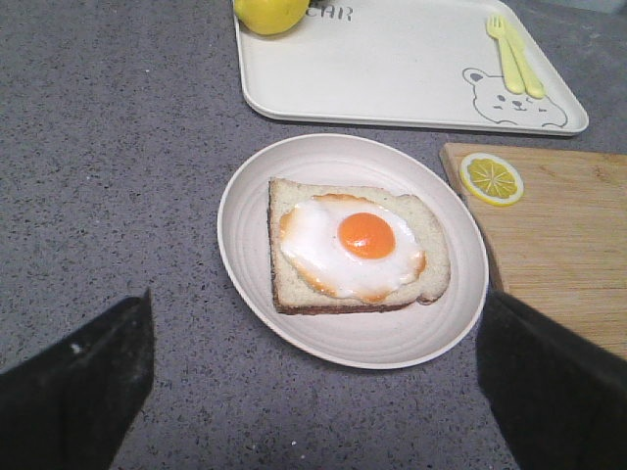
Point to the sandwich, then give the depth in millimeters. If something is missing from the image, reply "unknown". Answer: (357, 246), 336 mm
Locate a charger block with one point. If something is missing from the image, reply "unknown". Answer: unknown
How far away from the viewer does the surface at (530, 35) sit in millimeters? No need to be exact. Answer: 616 mm
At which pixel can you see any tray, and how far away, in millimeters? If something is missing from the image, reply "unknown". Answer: (393, 69), 524 mm
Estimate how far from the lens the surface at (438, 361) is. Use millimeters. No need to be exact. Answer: 325 mm
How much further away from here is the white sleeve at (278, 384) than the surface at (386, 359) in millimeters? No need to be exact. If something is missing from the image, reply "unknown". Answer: unknown
